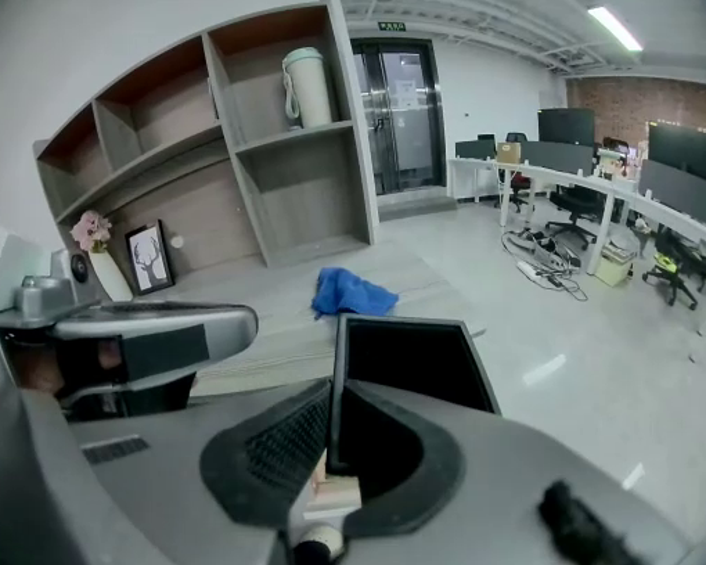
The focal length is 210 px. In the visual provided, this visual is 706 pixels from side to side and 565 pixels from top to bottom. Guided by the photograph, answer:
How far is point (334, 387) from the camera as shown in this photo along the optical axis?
106 millimetres

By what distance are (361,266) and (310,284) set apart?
0.353ft

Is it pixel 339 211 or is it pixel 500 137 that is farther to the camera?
pixel 500 137

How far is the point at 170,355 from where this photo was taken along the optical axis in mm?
70

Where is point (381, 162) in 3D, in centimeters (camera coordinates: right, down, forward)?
(43.9, -177.5, 284.2)

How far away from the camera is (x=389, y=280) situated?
35.7 centimetres

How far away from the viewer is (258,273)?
0.46 metres

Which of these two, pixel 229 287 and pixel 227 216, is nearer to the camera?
pixel 229 287

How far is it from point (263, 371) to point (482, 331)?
0.895 feet

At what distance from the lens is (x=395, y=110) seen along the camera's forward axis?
2.45 metres

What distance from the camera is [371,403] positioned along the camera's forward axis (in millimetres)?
85

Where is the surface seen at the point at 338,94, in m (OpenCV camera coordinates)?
(-0.026, -0.410, 0.362)

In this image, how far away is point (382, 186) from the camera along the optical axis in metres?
3.04

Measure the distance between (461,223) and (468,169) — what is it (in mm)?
1232

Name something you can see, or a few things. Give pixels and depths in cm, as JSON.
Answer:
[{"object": "black box", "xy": [417, 366], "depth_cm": 13.8}]

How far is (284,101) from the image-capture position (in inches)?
15.51

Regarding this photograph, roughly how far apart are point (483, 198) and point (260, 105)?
3.88 m
